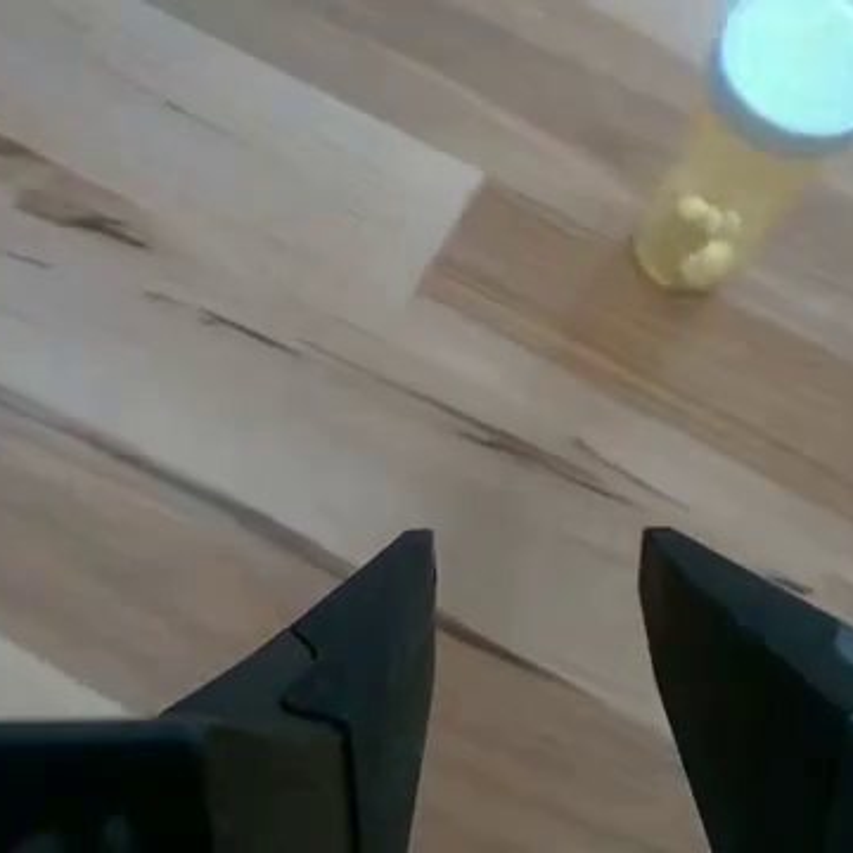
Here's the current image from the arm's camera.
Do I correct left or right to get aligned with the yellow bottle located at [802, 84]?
right
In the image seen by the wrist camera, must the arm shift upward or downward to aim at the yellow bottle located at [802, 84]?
up
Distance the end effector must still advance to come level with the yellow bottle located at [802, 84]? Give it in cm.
2.4
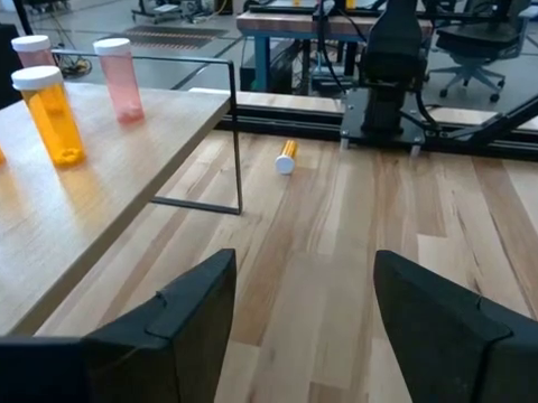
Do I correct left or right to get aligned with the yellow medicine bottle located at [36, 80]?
left
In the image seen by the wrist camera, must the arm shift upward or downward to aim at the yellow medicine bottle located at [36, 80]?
up
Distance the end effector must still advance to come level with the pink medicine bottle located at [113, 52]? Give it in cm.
20.4
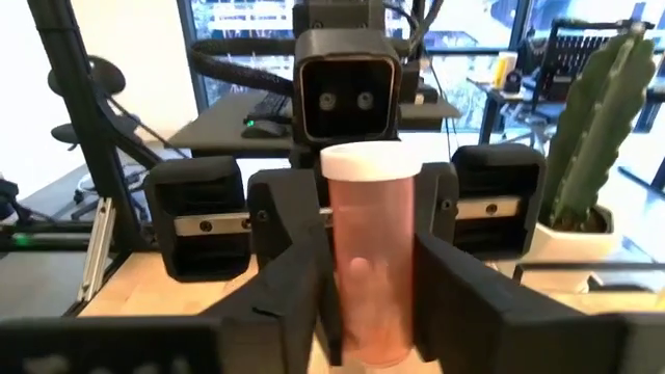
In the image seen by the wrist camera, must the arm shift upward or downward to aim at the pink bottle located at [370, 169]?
up
